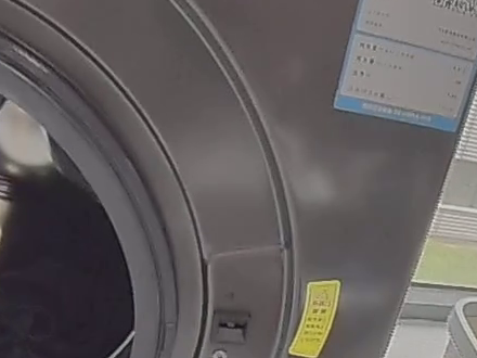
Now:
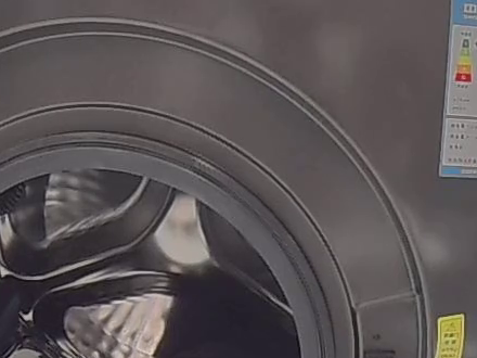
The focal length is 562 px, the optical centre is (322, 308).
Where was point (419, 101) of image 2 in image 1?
[323, 3]
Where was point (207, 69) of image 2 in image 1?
out of view
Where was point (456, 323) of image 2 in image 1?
[330, 289]
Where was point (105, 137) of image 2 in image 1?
out of view
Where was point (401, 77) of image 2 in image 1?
out of view
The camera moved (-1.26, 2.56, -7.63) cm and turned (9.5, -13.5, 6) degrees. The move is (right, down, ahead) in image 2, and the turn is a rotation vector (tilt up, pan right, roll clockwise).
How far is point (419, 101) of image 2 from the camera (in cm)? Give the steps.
Same point in image 1: (323, 3)
Lens distortion: too large to triangulate
Depth by eye ≈ 31.7 cm
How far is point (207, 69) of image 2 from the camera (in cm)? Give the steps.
Same point in image 1: out of view, so can't triangulate
Depth by eye ≈ 30.9 cm
